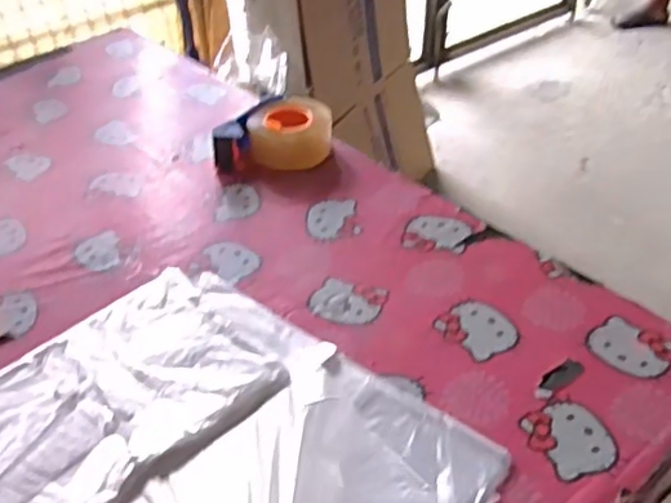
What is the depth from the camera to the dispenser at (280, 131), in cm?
102.9
